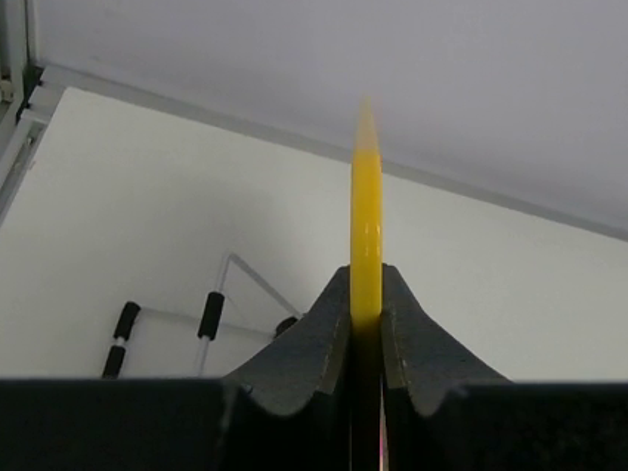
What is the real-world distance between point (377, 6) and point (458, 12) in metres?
0.067

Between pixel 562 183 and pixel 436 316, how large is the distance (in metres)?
0.236

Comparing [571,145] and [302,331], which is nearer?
[302,331]

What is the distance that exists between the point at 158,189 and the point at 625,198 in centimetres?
50.7

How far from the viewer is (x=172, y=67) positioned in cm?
54.4

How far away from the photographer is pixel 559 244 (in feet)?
2.048

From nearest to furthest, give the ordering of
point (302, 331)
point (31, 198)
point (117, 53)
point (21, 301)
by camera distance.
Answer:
point (302, 331)
point (21, 301)
point (31, 198)
point (117, 53)

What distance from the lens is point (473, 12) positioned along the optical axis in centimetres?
46.0

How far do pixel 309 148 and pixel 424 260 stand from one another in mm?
163

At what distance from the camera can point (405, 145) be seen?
1.960ft

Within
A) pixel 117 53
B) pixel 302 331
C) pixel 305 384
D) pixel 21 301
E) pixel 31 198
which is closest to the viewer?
pixel 305 384

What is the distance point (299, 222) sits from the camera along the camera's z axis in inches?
20.95

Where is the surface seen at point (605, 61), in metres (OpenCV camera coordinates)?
(0.259, -0.155, 0.485)

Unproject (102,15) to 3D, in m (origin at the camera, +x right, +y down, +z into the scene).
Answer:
(-0.180, -0.188, 0.506)

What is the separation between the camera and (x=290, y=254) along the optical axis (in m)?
0.511

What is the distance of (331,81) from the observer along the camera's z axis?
53.8 cm

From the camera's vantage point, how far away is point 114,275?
17.84 inches

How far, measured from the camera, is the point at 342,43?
1.645 ft

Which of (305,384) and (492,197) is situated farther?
(492,197)

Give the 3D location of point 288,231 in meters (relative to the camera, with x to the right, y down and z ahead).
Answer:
(-0.021, -0.004, 0.523)

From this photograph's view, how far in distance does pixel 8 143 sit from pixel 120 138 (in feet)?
0.321

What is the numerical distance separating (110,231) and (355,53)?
25.4cm
